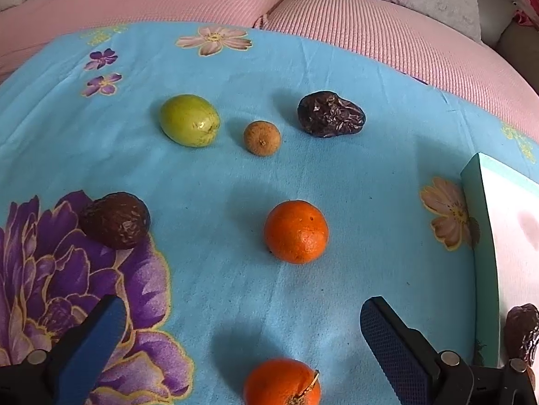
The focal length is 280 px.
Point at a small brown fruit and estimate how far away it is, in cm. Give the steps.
Pixel: (262, 136)
Opposite edges: (243, 138), (281, 138)
Size in pixels = 281 - 243 = 38 px
Actual size ≈ 2.6 cm
Depth = focal length * actual size / size in pixels = 280 * 2.6 / 38 = 19.2 cm
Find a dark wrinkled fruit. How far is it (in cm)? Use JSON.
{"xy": [116, 220], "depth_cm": 14.2}
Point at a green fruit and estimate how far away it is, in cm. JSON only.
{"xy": [190, 119], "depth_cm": 18.6}
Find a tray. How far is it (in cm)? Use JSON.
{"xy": [476, 184], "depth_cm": 16.6}
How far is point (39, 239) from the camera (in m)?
0.154
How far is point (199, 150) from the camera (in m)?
0.201
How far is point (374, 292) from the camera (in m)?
0.149
